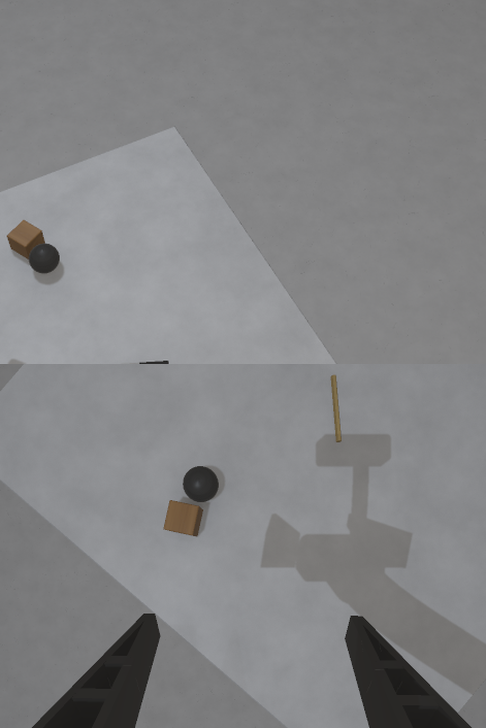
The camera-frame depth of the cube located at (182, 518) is 318 mm.
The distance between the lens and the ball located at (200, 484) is 311 mm.
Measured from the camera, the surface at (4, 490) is 1007 mm away.
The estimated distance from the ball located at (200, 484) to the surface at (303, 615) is 189 mm.
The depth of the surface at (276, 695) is 346 mm.
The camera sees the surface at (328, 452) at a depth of 349 mm.
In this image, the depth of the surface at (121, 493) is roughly 352 mm.
